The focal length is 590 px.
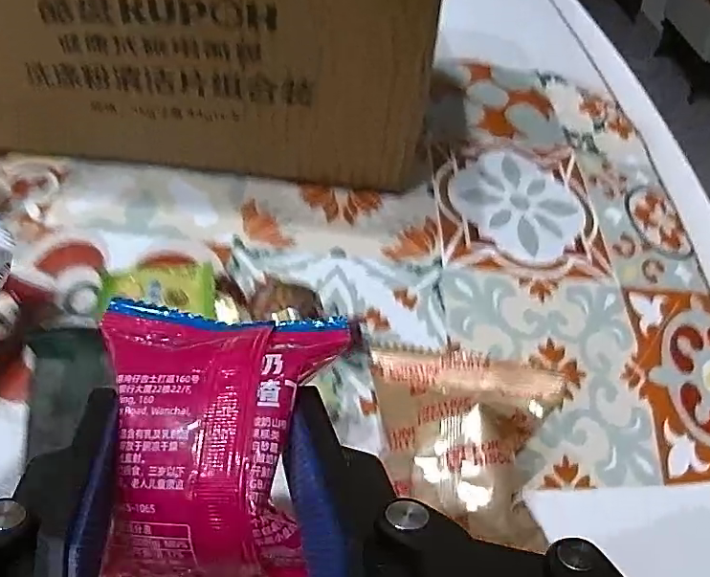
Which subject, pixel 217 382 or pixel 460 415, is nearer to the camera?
pixel 217 382

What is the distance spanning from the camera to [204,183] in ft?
0.883

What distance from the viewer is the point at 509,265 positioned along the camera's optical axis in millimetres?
260

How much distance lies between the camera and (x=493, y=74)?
369 mm

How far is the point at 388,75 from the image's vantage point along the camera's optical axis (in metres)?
0.223

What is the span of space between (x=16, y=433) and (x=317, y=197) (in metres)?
0.166

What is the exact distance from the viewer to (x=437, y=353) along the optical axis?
197mm

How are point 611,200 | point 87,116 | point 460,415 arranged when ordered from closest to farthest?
point 460,415, point 87,116, point 611,200

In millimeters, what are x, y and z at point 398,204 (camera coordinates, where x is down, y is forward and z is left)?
(-39, 276, -21)

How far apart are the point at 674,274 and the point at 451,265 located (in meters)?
0.125

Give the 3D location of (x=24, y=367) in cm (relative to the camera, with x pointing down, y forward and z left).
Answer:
(3.2, 19.4, 12.1)

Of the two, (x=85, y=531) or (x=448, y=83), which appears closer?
(x=85, y=531)

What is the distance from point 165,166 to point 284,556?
21.9 centimetres

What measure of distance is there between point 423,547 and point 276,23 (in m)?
0.192

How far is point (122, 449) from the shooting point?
100 mm

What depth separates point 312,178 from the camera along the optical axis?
0.271 meters

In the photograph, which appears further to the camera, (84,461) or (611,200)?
(611,200)

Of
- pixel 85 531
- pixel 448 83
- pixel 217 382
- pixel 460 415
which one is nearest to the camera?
pixel 85 531

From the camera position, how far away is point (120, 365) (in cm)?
10.9

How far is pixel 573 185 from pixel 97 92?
0.807 feet

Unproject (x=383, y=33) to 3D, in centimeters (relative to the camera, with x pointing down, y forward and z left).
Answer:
(-9.4, 20.8, -1.4)

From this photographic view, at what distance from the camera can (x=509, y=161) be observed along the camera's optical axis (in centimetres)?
30.9

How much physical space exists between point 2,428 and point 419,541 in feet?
0.550
